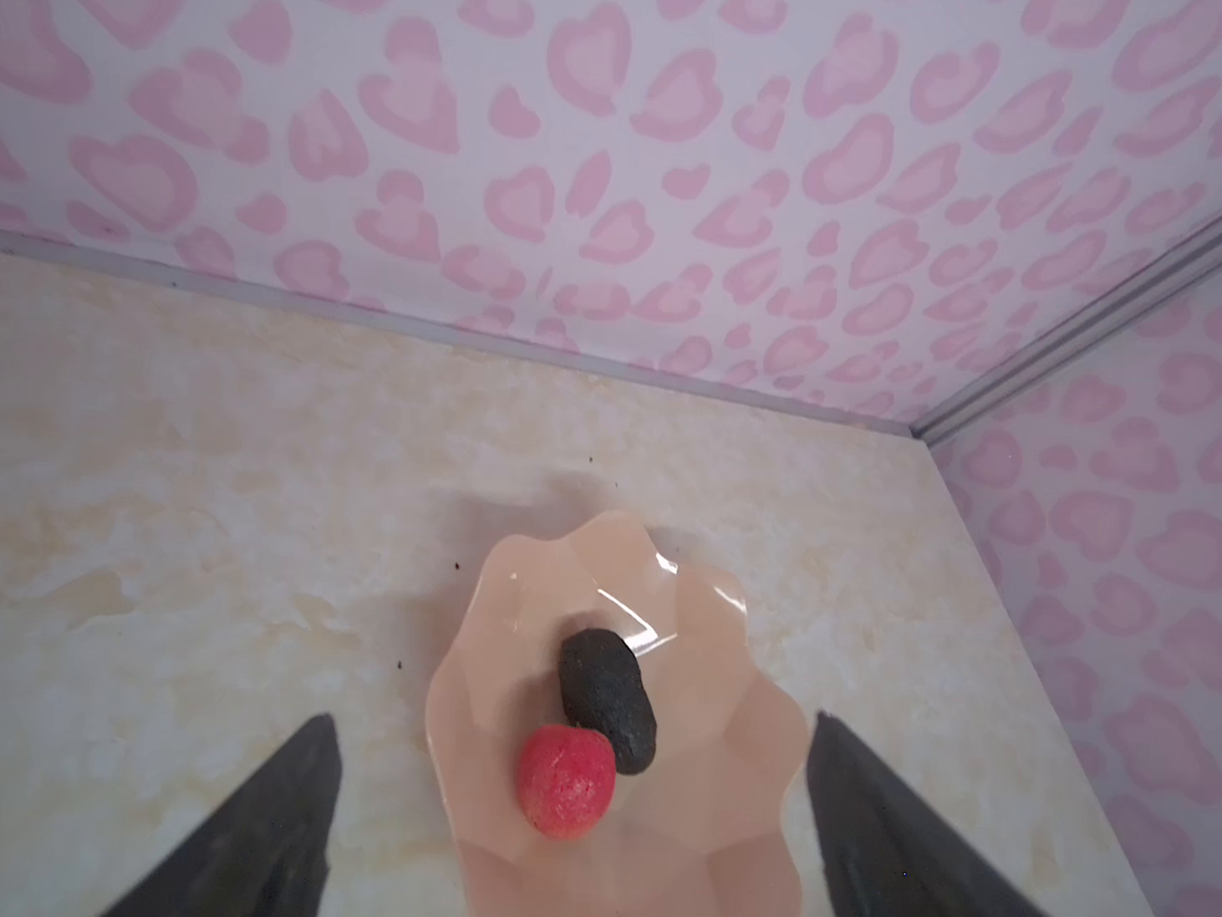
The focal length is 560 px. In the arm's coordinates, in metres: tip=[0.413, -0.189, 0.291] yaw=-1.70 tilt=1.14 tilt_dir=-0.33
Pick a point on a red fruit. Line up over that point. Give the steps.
Red fruit: at (564, 765)
Spot straight below the gripper: (347, 837)
Offset right in the picture ≈ 0.099 m
Offset up in the picture ≈ 0.029 m
Picture right, in the arm's axes = (cos(yaw), sin(yaw)) = (cos(-1.70), sin(-1.70)) = (-0.129, -0.992)
Picture up, in the arm's axes = (-sin(yaw), cos(yaw)) = (0.992, -0.129)
Move = offset right × picture right + offset up × picture up = 0.099 × (-0.129, -0.992) + 0.029 × (0.992, -0.129) = (0.016, -0.102) m
New position = tip + move = (0.413, -0.189) + (0.016, -0.102) = (0.429, -0.291) m
Distance to move = √(0.016² + (-0.102)²) = 0.103 m
Lined up before the move (within 0.02 m)? 0.103 ≥ 0.02, so no
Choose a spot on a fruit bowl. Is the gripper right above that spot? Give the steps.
Fruit bowl: at (681, 862)
Spot straight below the gripper: (347, 837)
Offset right in the picture ≈ 0.194 m
Offset up in the picture ≈ -0.011 m
Picture right, in the arm's axes = (cos(yaw), sin(yaw)) = (cos(-1.70), sin(-1.70)) = (-0.129, -0.992)
Picture up, in the arm's axes = (-sin(yaw), cos(yaw)) = (0.992, -0.129)
Move = offset right × picture right + offset up × picture up = 0.194 × (-0.129, -0.992) + (-0.011) × (0.992, -0.129) = (-0.036, -0.191) m
New position = tip + move = (0.413, -0.189) + (-0.036, -0.191) = (0.377, -0.380) m
Distance to move = √((-0.036)² + (-0.191)²) = 0.194 m
Lined up (within 0.02 m)? 0.194 ≥ 0.02, so no
